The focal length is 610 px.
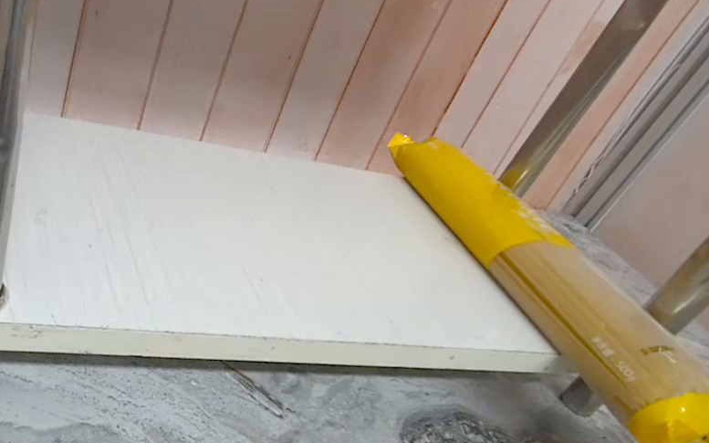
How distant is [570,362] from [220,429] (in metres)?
0.222

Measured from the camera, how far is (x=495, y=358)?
415mm

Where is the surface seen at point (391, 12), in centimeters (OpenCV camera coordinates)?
(2.4, -18.5, 68.2)

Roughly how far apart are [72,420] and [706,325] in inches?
30.76

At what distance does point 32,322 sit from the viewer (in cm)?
23.6

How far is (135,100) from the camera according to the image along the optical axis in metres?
0.577

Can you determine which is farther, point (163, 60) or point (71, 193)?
point (163, 60)

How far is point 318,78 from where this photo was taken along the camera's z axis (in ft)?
2.217

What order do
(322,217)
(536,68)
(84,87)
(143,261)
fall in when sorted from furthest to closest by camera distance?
1. (536,68)
2. (84,87)
3. (322,217)
4. (143,261)

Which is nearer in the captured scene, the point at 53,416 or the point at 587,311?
the point at 53,416

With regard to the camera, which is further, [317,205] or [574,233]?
[574,233]

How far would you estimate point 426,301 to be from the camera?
42.0 centimetres

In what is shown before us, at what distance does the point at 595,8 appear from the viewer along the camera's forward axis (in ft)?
2.693

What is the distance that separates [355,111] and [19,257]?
1.632ft

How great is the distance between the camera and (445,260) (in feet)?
1.583

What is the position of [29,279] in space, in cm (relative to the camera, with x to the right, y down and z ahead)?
(-14.6, 2.2, 25.6)

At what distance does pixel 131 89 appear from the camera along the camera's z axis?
56.9cm

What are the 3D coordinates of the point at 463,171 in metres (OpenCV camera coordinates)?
(0.076, -0.034, 0.560)

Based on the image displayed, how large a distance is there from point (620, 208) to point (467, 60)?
1.040 ft

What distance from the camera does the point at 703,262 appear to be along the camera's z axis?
1.618 feet

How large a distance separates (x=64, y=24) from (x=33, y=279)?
32.7cm

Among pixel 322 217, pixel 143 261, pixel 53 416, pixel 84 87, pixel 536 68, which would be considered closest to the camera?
pixel 53 416

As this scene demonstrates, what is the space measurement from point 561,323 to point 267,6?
0.357m
